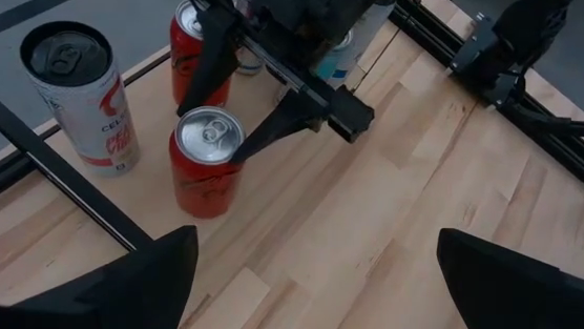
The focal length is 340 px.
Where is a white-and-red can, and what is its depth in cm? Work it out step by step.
Position in the image: (78, 95)
Edge pixels: (53, 114), (122, 79)
Size in the image = √((122 − 53)² + (114 − 79)²) = 77 px
Physical size ≈ 5.8 cm
Distance from the camera = focal length × physical size / size in the image = 340 × 5.8 / 77 = 25.6 cm
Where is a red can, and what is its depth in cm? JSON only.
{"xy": [207, 161], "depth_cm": 26.5}
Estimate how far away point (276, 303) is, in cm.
40.9
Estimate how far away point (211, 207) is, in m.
0.349
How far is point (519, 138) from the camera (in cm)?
64.4
